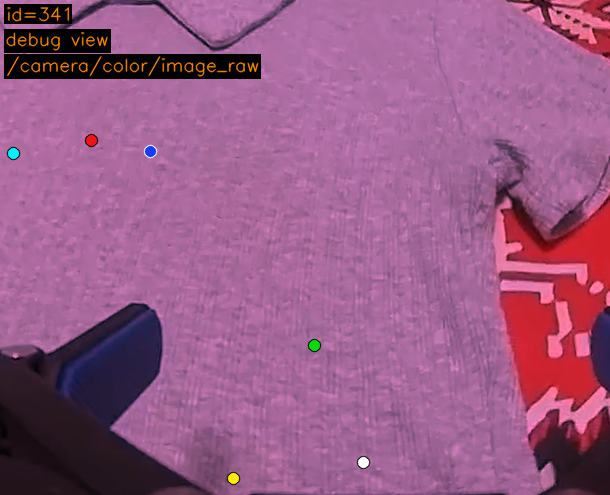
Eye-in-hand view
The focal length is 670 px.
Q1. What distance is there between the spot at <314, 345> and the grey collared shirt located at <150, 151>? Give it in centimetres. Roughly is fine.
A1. approx. 12 cm

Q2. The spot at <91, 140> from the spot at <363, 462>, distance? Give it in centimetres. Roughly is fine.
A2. approx. 19 cm

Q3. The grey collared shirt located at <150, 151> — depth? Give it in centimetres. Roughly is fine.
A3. approx. 29 cm

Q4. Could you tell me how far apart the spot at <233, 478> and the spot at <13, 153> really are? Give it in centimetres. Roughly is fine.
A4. approx. 18 cm

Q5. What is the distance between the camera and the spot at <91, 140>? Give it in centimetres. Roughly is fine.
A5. approx. 30 cm

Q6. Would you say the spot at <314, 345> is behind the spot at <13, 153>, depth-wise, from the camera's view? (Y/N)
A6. N

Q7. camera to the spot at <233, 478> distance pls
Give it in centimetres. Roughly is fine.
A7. approx. 20 cm

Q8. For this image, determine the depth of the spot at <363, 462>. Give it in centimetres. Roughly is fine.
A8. approx. 20 cm

